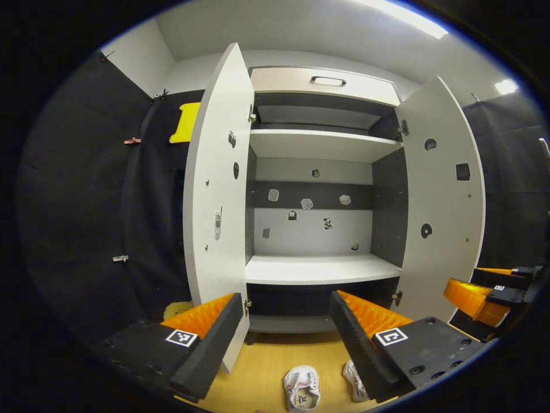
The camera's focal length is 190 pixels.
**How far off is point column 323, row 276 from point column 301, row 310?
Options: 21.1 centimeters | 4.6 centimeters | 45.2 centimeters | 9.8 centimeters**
21.1 centimeters

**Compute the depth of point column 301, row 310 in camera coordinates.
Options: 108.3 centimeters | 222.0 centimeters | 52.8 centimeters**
52.8 centimeters

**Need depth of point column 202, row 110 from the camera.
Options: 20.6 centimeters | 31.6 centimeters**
20.6 centimeters

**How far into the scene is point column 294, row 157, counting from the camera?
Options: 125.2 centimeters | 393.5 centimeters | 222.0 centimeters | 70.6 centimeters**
70.6 centimeters

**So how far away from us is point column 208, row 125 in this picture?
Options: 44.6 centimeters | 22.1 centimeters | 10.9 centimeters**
22.1 centimeters

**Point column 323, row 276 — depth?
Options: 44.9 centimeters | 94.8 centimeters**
44.9 centimeters

